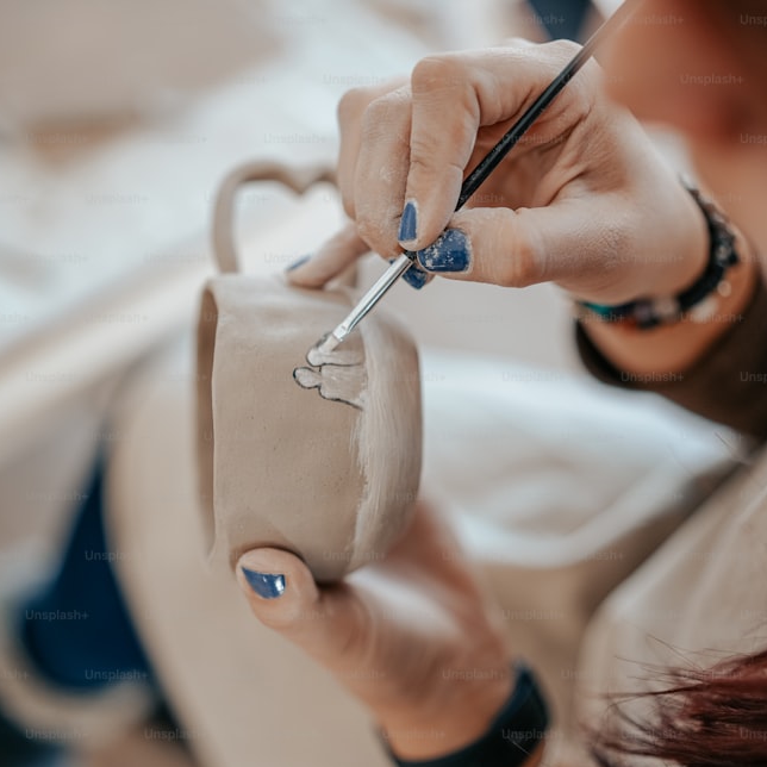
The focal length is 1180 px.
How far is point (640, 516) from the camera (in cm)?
44.7
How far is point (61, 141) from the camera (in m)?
0.52
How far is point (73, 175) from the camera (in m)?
0.51
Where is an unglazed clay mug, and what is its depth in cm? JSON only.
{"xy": [300, 412], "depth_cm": 30.5}
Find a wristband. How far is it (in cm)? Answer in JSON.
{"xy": [692, 293], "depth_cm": 39.3}
